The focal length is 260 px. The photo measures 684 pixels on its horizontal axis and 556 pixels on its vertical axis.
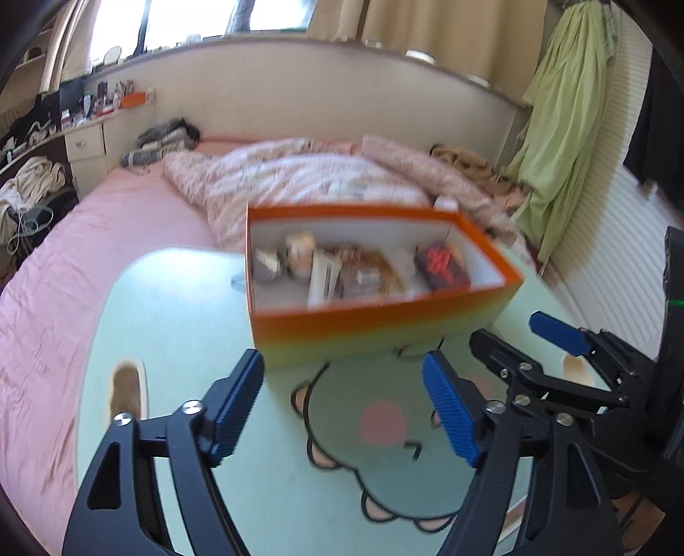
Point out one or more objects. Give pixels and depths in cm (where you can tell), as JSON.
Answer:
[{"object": "white tube", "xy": [325, 280], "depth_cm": 21.9}, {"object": "rumpled quilt", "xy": [299, 175], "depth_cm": 44.4}, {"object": "pink sheet", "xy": [47, 274]}, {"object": "green cloth", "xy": [564, 128]}, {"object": "red-and-black pack", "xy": [443, 267], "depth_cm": 24.4}, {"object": "pale green cartoon table", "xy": [180, 334], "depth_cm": 18.5}]

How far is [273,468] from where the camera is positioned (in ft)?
0.431

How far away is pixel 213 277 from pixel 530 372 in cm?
26.1

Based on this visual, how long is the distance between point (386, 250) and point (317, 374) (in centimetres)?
16.7

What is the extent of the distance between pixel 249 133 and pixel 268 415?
1337mm

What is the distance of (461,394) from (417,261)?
0.197 metres

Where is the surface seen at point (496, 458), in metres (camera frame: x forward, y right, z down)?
(0.047, 0.039, 0.044)

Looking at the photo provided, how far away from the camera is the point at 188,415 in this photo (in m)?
0.063

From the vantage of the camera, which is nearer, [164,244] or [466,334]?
[466,334]

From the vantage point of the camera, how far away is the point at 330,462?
5.56 inches

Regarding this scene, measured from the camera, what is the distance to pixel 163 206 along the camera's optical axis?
0.678 m

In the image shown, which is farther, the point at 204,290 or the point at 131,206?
the point at 131,206

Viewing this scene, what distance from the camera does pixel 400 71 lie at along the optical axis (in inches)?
33.36

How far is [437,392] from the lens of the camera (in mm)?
93

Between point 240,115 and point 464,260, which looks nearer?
point 464,260

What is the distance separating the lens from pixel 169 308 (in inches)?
7.86

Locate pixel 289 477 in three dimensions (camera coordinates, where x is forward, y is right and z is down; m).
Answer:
(0.130, -0.033, 0.119)

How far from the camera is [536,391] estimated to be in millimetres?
86
